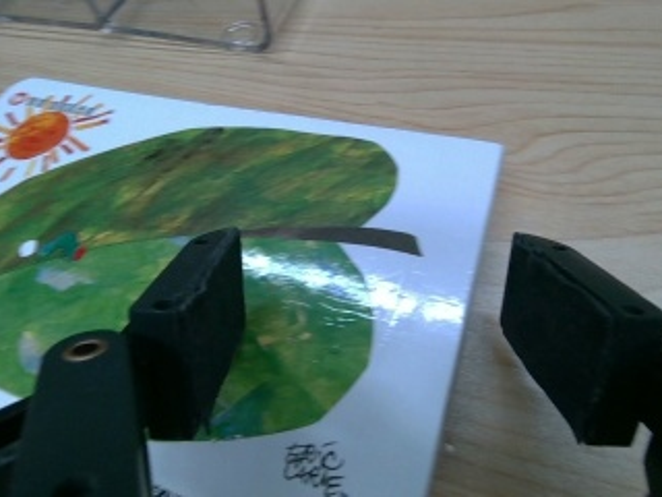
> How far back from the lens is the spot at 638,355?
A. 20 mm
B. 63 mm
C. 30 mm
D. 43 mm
B.
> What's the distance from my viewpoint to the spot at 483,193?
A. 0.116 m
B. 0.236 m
A.
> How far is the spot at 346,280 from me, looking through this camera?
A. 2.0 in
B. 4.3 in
B.
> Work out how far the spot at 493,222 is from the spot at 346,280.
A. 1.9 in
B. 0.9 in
A.
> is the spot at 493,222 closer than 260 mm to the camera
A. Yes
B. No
A.
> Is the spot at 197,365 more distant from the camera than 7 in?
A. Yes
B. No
B.
